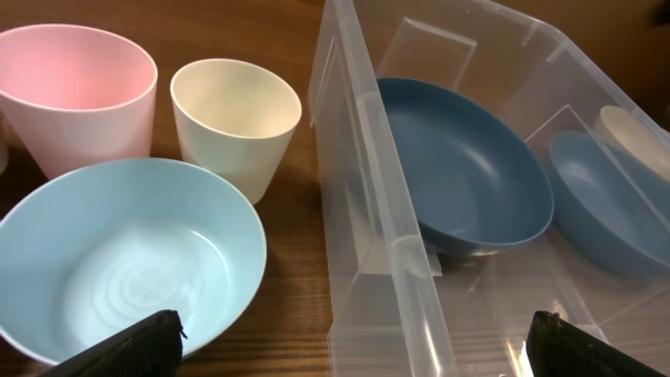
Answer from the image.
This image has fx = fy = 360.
remaining stroke from fingertips to the dark blue bowl at column 606, row 220 (centimeters): 20.7
the container at column 433, row 313 fingertip range (centimeters): 2.4
the dark blue bowl at column 606, row 220 lateral position vs fingertips (centimeters; count right as positive): +22.1
